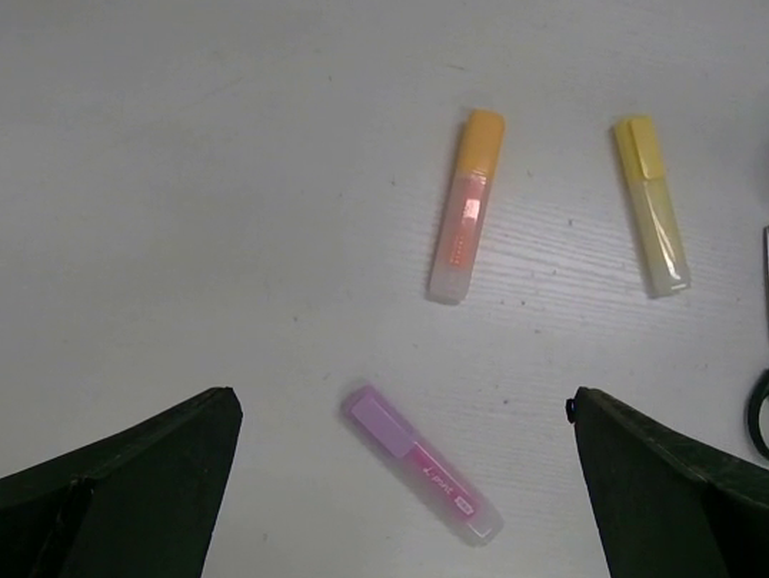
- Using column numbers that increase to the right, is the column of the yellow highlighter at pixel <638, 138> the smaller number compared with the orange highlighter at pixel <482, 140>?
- No
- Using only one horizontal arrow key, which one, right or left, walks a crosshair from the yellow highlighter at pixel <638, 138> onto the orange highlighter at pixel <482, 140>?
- Left
